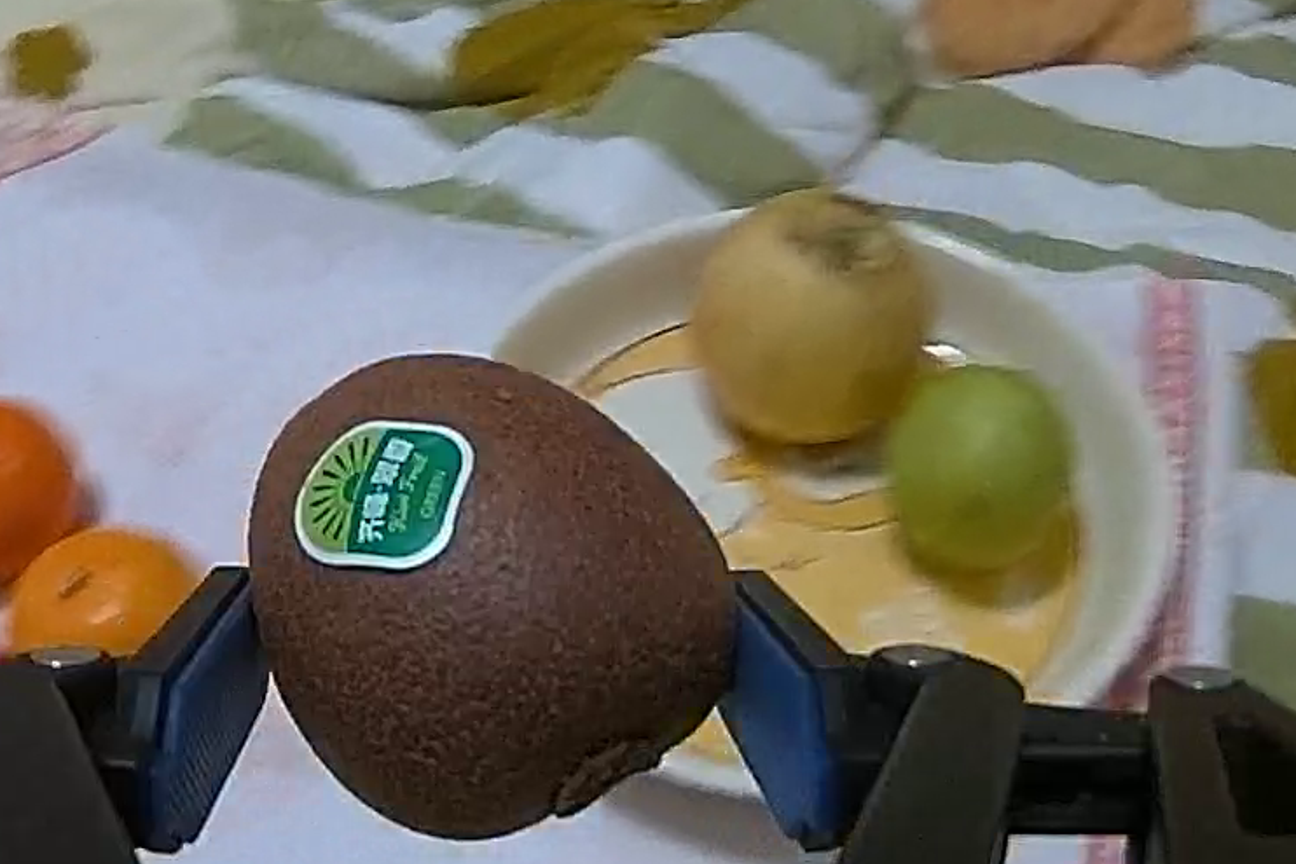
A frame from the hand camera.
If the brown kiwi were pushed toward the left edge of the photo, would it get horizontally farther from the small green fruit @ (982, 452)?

Yes

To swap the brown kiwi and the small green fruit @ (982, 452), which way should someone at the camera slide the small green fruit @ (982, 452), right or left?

Left

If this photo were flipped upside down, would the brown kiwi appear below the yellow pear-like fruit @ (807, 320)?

No

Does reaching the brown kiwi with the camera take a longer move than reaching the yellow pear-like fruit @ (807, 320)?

No

